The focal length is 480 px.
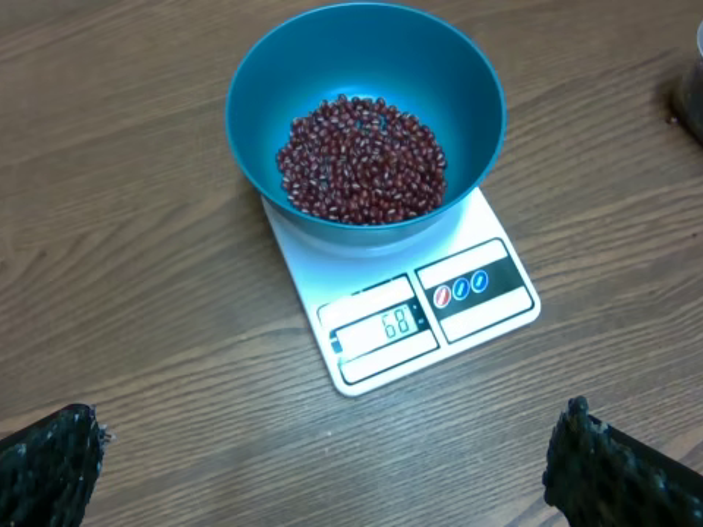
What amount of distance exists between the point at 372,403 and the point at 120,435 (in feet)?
0.552

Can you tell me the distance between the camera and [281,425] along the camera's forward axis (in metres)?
0.312

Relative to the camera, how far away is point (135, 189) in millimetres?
379

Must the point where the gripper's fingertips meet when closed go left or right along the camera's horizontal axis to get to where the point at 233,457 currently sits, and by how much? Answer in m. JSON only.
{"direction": "left", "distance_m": 0.072}

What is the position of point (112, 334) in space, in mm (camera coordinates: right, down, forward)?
(-172, 51, 333)

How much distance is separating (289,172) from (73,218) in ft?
0.599

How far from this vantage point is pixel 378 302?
32.4 cm

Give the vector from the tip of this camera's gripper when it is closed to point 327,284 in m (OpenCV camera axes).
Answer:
(-0.012, -0.019, 0.231)

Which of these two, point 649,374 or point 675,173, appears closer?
point 649,374

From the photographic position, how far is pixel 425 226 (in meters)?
0.284

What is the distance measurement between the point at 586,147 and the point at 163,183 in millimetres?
349

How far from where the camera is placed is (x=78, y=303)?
34.1 cm

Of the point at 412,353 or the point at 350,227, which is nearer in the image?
the point at 350,227

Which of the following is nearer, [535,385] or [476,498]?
[476,498]

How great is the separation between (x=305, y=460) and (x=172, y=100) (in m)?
0.320

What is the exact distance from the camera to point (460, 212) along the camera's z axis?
34.6 centimetres

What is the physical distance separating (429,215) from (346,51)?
0.156 meters

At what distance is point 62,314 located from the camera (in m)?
0.338

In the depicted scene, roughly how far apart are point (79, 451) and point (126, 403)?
25.7 centimetres

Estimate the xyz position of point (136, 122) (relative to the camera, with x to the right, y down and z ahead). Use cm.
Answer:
(-18.7, -12.3, 40.5)

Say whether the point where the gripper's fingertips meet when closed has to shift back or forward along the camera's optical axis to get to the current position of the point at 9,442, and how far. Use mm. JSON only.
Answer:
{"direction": "back", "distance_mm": 23}

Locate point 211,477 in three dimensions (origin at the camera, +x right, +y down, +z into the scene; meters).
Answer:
(-0.089, 0.137, 0.299)

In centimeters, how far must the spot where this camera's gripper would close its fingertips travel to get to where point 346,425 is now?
22.9

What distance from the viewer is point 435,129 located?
0.351m

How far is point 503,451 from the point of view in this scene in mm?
308

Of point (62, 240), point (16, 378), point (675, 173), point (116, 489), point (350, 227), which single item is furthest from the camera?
point (675, 173)

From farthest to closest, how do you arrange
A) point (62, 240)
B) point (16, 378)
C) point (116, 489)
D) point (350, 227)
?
1. point (62, 240)
2. point (16, 378)
3. point (116, 489)
4. point (350, 227)
